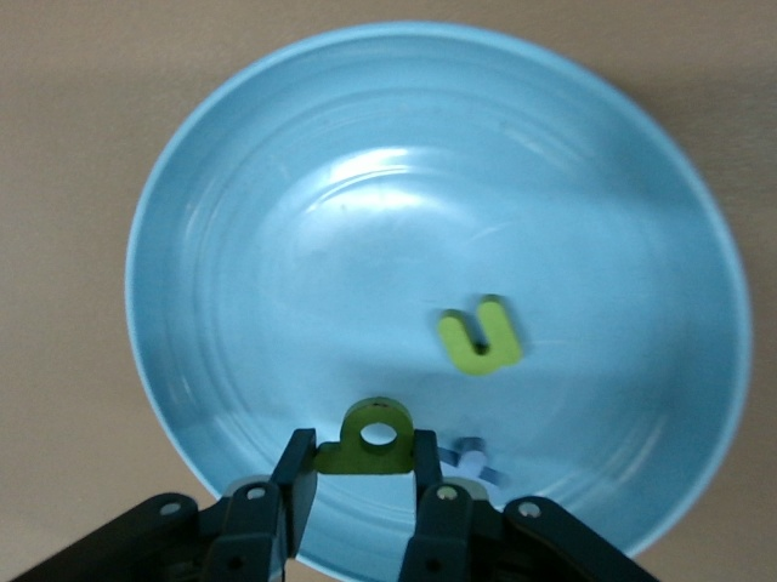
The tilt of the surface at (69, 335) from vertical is 90°.
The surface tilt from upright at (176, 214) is 41°.
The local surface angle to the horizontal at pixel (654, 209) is 51°.
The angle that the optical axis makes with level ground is 67°.
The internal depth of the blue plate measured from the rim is 0.9 in.
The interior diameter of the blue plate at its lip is 7.3 in.
